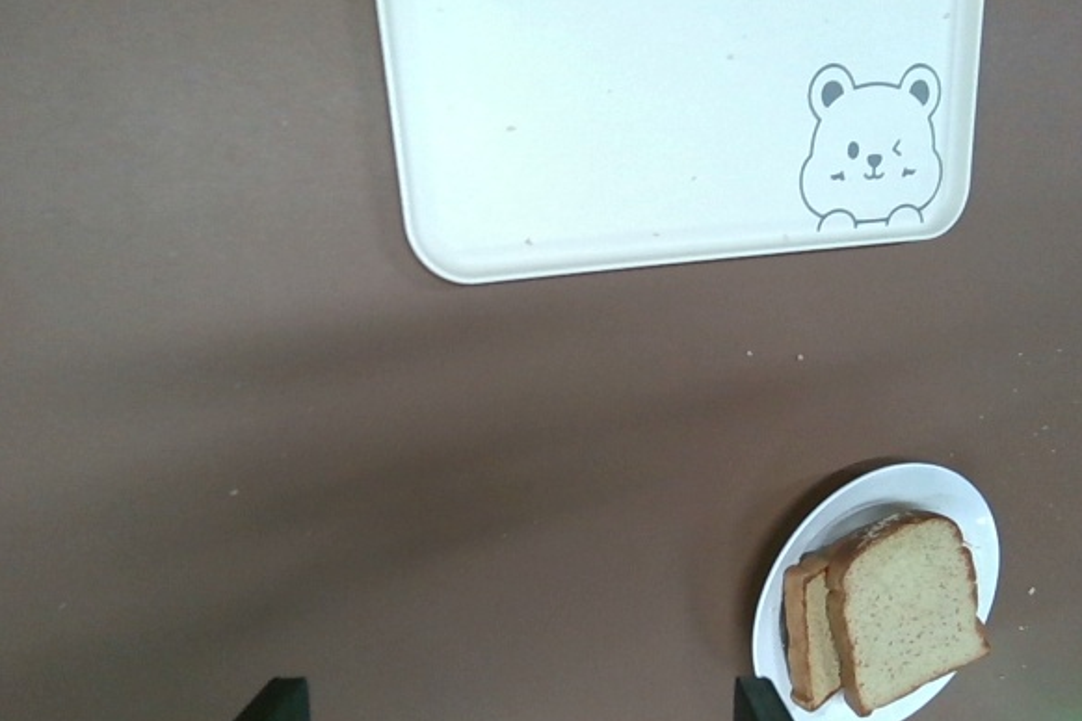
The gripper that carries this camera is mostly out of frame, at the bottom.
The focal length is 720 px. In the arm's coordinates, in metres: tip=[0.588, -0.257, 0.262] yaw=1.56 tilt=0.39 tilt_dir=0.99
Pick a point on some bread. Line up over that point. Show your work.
Bread: at (813, 662)
Going straight down, the gripper lands at: (397, 406)
Error right in the picture ≈ 0.269 m
Error up in the picture ≈ -0.208 m
Picture right, in the arm's axes = (cos(yaw), sin(yaw)) = (cos(1.56), sin(1.56)) = (0.011, 1.000)
Picture up, in the arm's axes = (-sin(yaw), cos(yaw)) = (-1.000, 0.011)
Move = error right × picture right + error up × picture up = 0.269 × (0.011, 1.000) + (-0.208) × (-1.000, 0.011) = (0.211, 0.267) m
New position = tip + move = (0.588, -0.257) + (0.211, 0.267) = (0.799, 0.010) m
Length of the move = √(0.211² + 0.267²) = 0.340 m
Already lined up (within 0.02 m)? 0.340 ≥ 0.02, so no
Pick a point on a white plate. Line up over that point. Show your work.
White plate: at (911, 485)
Going straight down, the gripper lands at: (397, 406)
Error right in the picture ≈ 0.356 m
Error up in the picture ≈ -0.092 m
Picture right, in the arm's axes = (cos(yaw), sin(yaw)) = (cos(1.56), sin(1.56)) = (0.011, 1.000)
Picture up, in the arm's axes = (-sin(yaw), cos(yaw)) = (-1.000, 0.011)
Move = error right × picture right + error up × picture up = 0.356 × (0.011, 1.000) + (-0.092) × (-1.000, 0.011) = (0.096, 0.355) m
New position = tip + move = (0.588, -0.257) + (0.096, 0.355) = (0.684, 0.098) m
Length of the move = √(0.096² + 0.355²) = 0.368 m
Already lined up (within 0.02 m)? 0.368 ≥ 0.02, so no
